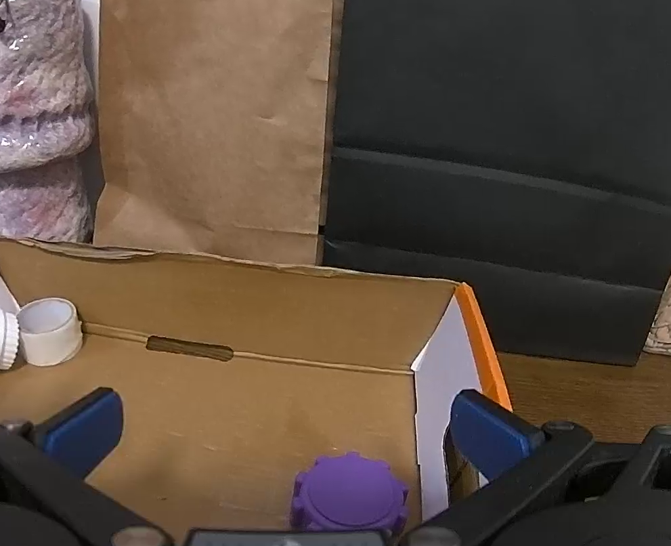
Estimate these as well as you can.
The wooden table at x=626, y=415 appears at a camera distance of 29 centimeters.
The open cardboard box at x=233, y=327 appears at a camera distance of 31 centimeters.
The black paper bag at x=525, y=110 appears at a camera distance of 28 centimeters.
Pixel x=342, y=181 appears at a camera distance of 32 centimeters.
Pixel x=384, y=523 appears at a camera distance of 20 centimeters.
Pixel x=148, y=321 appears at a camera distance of 31 centimeters.
